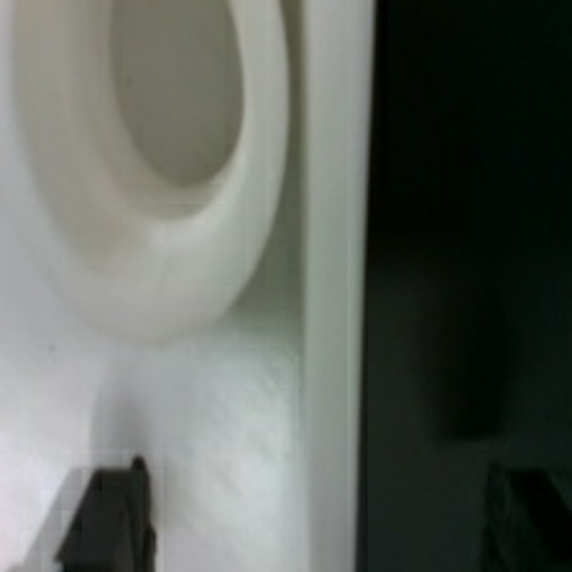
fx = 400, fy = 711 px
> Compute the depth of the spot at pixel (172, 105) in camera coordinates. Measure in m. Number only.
0.074
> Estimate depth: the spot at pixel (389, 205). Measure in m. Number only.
0.080
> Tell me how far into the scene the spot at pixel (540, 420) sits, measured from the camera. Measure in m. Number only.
0.093
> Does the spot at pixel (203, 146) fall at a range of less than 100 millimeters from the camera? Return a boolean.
True
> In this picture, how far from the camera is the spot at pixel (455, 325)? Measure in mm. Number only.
87
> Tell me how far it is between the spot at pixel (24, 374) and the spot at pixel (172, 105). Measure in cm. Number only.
4.4
